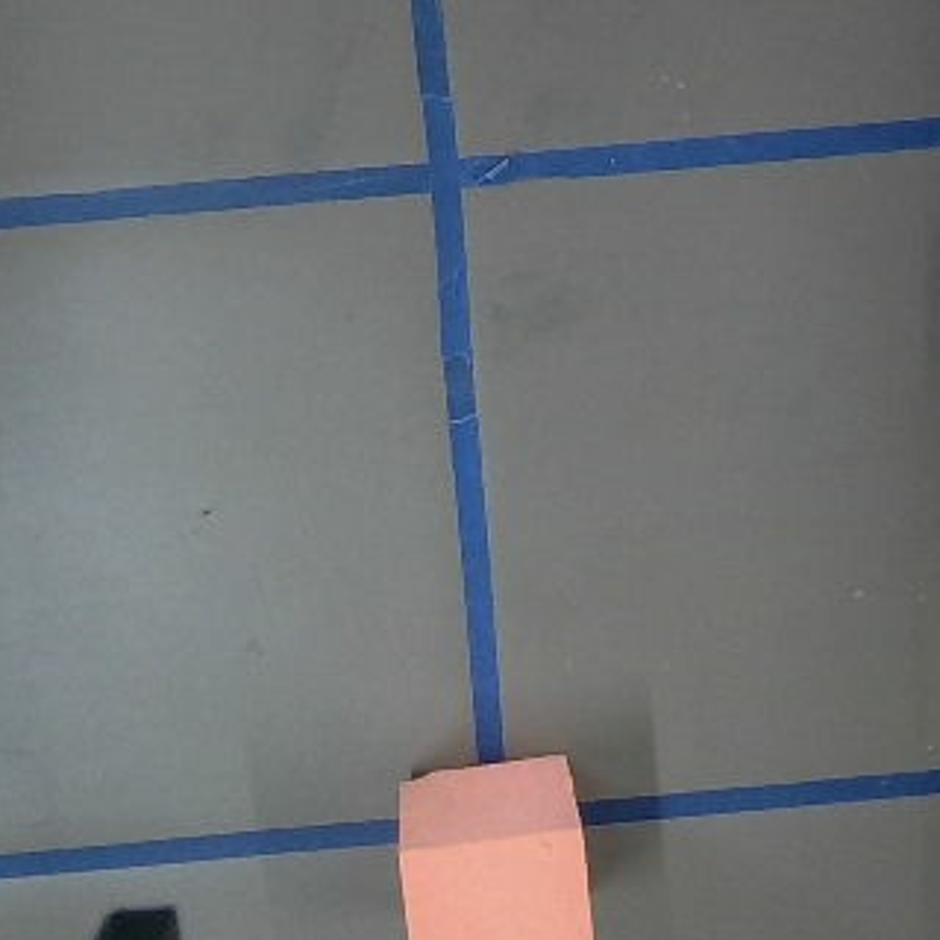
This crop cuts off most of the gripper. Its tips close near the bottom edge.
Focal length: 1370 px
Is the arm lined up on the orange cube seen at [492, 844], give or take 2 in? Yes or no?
No.
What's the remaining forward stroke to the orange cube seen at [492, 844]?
Close to 0.276 m.
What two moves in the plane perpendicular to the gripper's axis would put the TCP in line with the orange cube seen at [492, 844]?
You'd move 0.011 m to the left and 0.105 m down.
